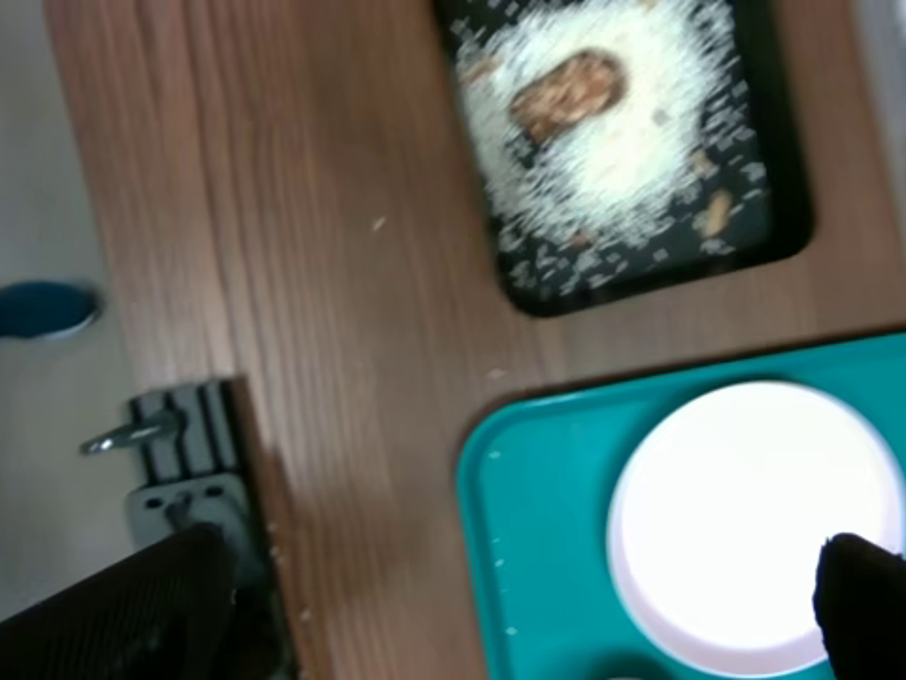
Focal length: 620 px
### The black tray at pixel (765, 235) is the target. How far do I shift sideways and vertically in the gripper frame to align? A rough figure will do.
15cm right / 4cm down

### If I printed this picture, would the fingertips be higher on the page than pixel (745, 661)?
yes

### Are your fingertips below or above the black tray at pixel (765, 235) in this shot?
below

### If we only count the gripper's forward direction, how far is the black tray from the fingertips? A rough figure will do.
roughly 30cm

